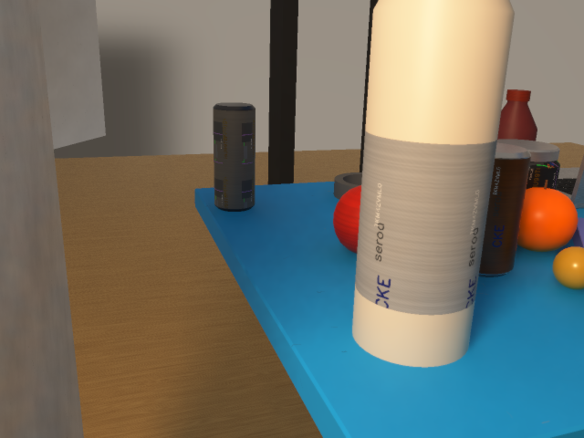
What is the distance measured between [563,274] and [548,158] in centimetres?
18.3

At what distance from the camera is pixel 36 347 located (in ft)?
1.592

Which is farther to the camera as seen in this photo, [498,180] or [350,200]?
[350,200]

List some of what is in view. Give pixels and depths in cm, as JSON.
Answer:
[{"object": "can", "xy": [234, 156], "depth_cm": 69.2}, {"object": "ball", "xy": [576, 267], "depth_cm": 49.0}]

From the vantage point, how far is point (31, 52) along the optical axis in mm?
599

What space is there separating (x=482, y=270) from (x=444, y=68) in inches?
10.44

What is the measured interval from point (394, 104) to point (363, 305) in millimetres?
143

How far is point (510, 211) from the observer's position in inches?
20.11

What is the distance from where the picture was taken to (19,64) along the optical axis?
19.98 inches

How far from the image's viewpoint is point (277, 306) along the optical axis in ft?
1.526

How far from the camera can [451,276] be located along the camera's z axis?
14.28 inches

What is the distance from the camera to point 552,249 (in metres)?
0.586

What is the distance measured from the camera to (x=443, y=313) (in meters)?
0.370

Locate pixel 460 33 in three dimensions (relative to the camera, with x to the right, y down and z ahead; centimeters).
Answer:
(9.6, -10.6, 31.5)

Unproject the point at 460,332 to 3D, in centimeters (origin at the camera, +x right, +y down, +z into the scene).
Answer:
(11.7, 7.9, 38.3)

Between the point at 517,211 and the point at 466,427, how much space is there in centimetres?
25.8

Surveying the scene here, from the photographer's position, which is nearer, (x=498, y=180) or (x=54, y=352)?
(x=498, y=180)

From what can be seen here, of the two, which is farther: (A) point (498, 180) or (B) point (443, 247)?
(A) point (498, 180)
